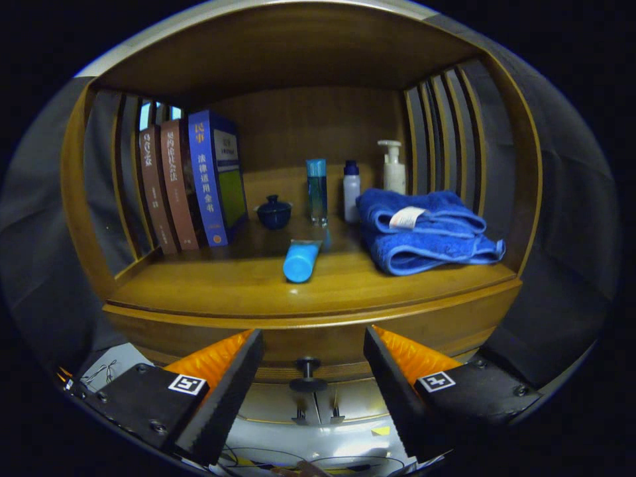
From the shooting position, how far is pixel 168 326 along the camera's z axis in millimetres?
153

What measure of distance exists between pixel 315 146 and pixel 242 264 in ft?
1.135

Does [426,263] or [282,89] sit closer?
[426,263]

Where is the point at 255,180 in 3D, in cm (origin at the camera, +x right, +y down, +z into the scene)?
(-14.3, -15.5, 47.0)

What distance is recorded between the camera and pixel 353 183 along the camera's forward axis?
392 millimetres

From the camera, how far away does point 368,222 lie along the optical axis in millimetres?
264

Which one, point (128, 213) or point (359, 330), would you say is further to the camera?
point (128, 213)

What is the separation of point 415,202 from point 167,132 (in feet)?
1.346

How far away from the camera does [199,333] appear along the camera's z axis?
6.11 inches

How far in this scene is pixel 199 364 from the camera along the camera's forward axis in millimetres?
80

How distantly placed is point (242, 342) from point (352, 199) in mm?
347

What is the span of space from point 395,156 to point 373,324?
0.364 metres

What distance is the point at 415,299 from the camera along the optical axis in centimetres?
17.8

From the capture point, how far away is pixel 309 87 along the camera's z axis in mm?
392

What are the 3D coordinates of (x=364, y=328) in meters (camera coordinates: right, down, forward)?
(0.039, 0.085, 0.161)

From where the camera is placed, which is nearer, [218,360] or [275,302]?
[218,360]

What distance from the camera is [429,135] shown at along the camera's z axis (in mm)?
345

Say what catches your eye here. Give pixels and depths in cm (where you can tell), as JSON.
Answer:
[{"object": "drawer knob", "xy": [307, 374]}, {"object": "bench", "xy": [227, 285], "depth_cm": 22.0}]
